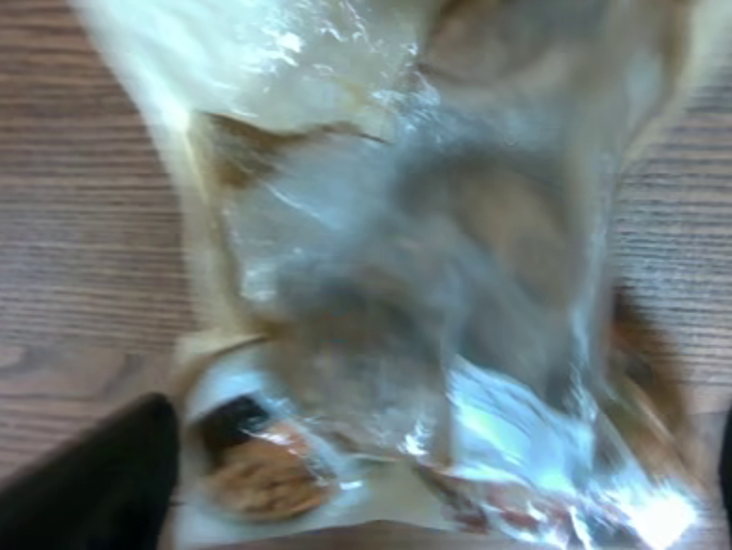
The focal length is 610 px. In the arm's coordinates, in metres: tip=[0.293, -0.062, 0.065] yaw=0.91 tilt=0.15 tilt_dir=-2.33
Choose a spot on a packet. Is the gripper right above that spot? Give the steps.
Packet: pixel (409, 48)
Going straight down, the gripper lands at: (474, 256)
Error right in the picture ≈ -0.019 m
Error up in the picture ≈ 0.045 m
Picture right, in the arm's axes = (cos(yaw), sin(yaw)) = (cos(0.91), sin(0.91)) = (0.614, 0.790)
Picture up, in the arm's axes = (-sin(yaw), cos(yaw)) = (-0.790, 0.614)
Move = error right × picture right + error up × picture up = -0.019 × (0.614, 0.790) + 0.045 × (-0.790, 0.614) = (-0.047, 0.013) m
Target = tip + move = (0.293, -0.062) + (-0.047, 0.013) = (0.246, -0.049) m
Length of the move = √((-0.047)² + 0.013²) = 0.049 m
Lined up (within 0.02 m)? 0.049 ≥ 0.02, so no
